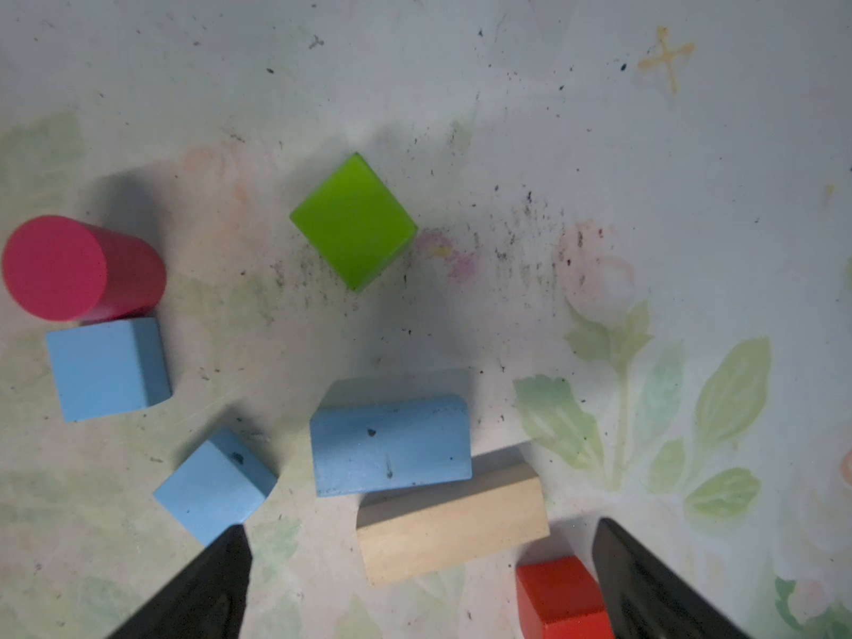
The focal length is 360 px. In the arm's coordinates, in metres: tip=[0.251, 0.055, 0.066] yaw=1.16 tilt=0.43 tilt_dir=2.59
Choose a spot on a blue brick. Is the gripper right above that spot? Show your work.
Blue brick: at (390, 446)
Spot straight below the gripper: (408, 466)
Offset right in the picture: about -0.006 m
Offset up in the picture: about 0.007 m
Picture right, in the arm's axes = (cos(yaw), sin(yaw)) = (cos(1.16), sin(1.16)) = (0.399, 0.917)
Picture up, in the arm's axes = (-sin(yaw), cos(yaw)) = (-0.917, 0.399)
Move = offset right * picture right + offset up * picture up = -0.006 * (0.399, 0.917) + 0.007 * (-0.917, 0.399) = (-0.009, -0.003) m
Target = tip + move = (0.251, 0.055) + (-0.009, -0.003) = (0.242, 0.052) m
Length of the move = sqrt((-0.009)^2 + (-0.003)^2) = 0.009 m
Lined up (within 0.02 m)? 0.009 < 0.02, so yes
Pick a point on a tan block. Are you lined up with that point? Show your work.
Tan block: at (451, 522)
Spot straight below the gripper: (408, 466)
Offset right in the picture: about 0.018 m
Offset up in the picture: about -0.023 m
Picture right, in the arm's axes = (cos(yaw), sin(yaw)) = (cos(1.16), sin(1.16)) = (0.399, 0.917)
Picture up, in the arm's axes = (-sin(yaw), cos(yaw)) = (-0.917, 0.399)
Move = offset right * picture right + offset up * picture up = 0.018 * (0.399, 0.917) + (-0.023) * (-0.917, 0.399) = (0.028, 0.007) m
Target = tip + move = (0.251, 0.055) + (0.028, 0.007) = (0.279, 0.062) m
Length of the move = sqrt(0.028^2 + 0.007^2) = 0.029 m
Lined up (within 0.02 m)? 0.029 >= 0.02, so no
